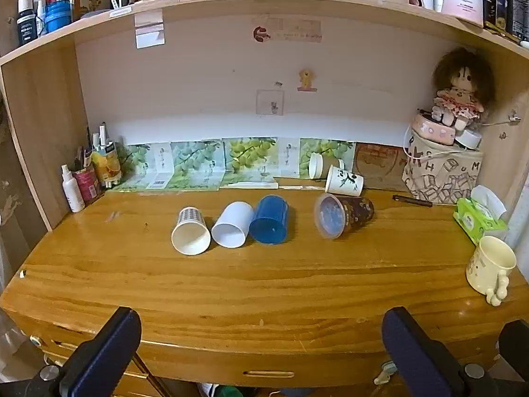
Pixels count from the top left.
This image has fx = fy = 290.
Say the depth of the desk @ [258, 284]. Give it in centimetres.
roughly 47.6 centimetres

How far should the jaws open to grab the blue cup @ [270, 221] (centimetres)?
roughly 6.7 centimetres

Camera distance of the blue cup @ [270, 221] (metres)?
roughly 0.534 metres

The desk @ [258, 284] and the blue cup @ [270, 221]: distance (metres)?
roughly 0.123 metres

